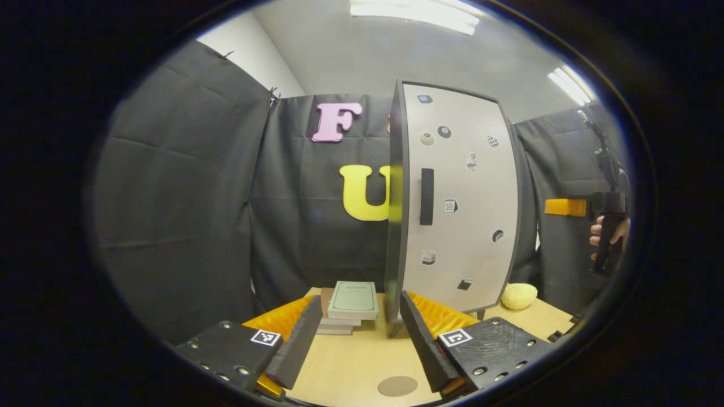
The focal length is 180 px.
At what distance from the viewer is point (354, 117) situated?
105.3 cm

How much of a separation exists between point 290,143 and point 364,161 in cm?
49.8

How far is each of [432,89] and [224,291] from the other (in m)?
1.352

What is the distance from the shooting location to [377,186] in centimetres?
101.7

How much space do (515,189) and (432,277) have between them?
1.244 feet

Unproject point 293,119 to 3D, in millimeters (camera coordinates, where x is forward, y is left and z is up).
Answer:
(1047, 460, 674)

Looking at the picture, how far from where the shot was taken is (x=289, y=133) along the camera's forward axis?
1041mm

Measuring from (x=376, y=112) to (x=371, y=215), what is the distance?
30.56 inches

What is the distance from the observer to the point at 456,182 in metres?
0.409

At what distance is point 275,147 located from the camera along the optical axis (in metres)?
0.985

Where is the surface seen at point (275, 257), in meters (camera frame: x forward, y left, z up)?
(0.958, 0.510, -0.348)

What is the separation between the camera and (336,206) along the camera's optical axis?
3.220ft

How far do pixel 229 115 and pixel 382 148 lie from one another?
0.988m

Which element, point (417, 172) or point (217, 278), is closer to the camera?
point (417, 172)

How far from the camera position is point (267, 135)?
999mm

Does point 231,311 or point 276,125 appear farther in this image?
point 276,125

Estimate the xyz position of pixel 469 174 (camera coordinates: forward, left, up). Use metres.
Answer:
(0.404, -0.281, 0.094)

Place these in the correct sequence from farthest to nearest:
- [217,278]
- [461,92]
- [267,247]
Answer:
[267,247] → [217,278] → [461,92]

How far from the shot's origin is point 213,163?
68.1cm

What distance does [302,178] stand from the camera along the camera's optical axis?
1.019 m

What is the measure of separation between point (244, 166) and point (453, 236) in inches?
43.13

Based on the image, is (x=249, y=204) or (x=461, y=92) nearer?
(x=461, y=92)

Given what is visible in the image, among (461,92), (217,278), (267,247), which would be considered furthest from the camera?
(267,247)
